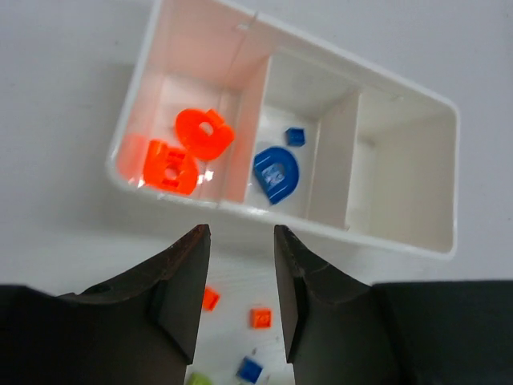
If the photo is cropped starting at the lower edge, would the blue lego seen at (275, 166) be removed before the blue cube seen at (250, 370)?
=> No.
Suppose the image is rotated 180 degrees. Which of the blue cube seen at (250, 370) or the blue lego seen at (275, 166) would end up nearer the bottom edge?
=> The blue lego.
